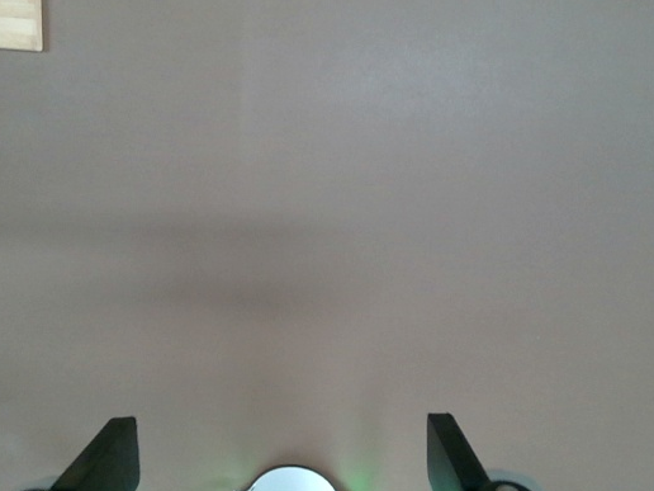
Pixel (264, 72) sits 62.7 centimetres from the camera.
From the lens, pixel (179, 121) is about 64.3 centimetres away.
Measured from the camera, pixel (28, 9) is 61.1 centimetres away.
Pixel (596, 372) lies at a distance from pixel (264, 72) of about 62.1 centimetres.
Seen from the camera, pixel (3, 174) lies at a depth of 66.3 centimetres.
